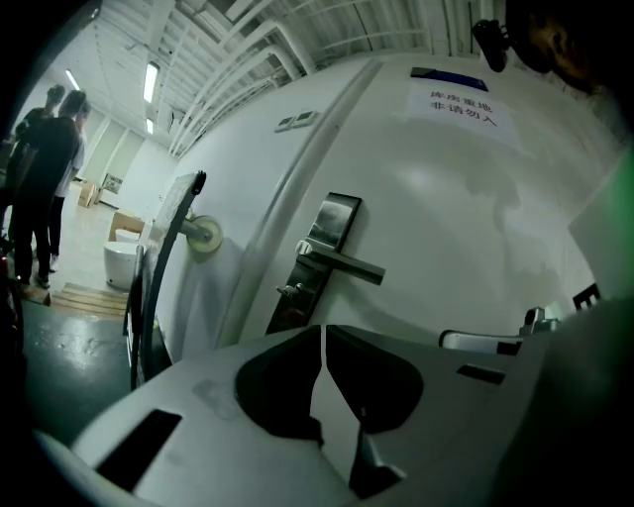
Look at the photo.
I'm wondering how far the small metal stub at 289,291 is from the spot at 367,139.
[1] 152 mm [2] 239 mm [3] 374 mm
3
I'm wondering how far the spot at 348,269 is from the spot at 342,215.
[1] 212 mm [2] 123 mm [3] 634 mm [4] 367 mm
2
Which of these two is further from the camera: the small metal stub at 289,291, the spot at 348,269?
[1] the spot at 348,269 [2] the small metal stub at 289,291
2
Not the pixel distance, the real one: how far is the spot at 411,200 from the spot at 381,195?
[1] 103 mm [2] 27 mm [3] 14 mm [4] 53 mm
4
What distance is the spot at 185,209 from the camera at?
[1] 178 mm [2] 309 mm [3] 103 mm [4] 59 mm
2
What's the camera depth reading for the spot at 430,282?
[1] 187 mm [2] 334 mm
1
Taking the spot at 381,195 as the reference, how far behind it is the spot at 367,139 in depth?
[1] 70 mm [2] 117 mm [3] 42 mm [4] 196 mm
3
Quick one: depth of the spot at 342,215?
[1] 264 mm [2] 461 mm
1
